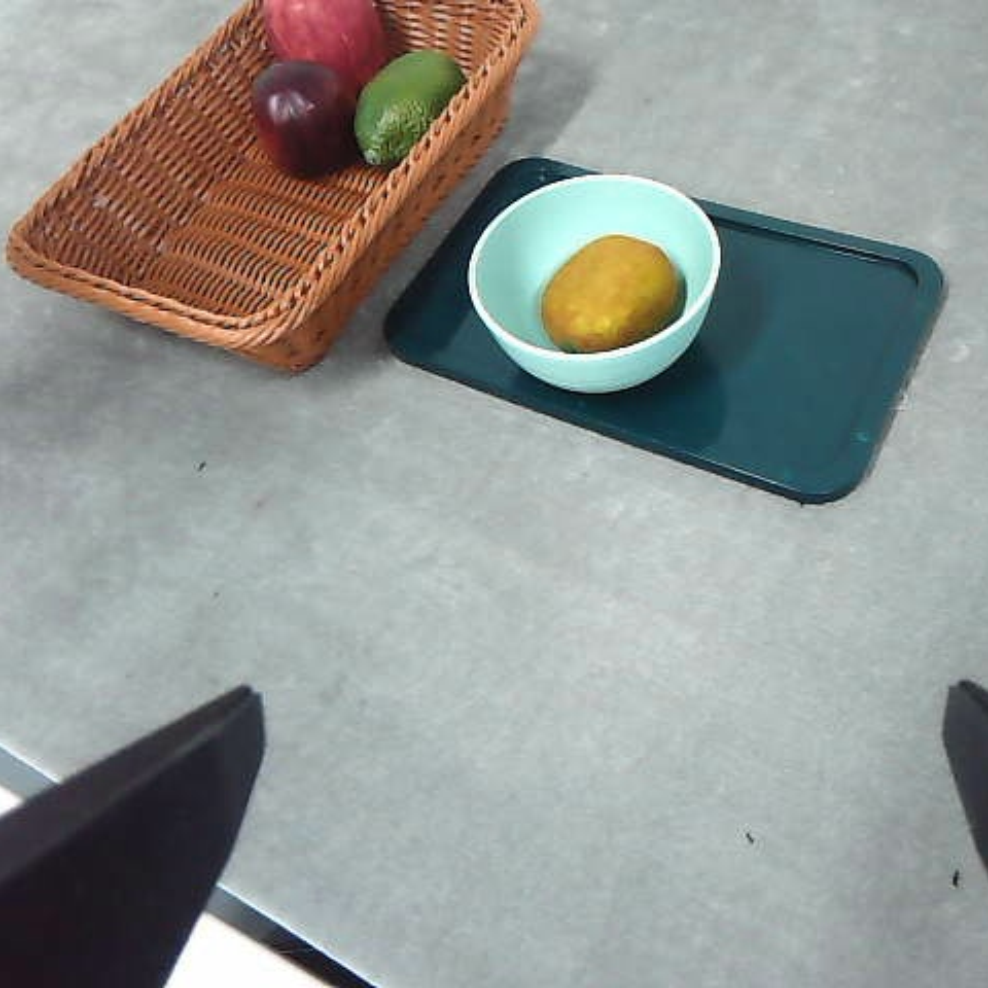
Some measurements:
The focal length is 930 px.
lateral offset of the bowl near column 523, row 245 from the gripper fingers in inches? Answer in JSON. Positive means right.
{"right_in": -1.6}
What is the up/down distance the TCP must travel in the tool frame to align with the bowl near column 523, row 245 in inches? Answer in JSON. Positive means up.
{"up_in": 0.7}
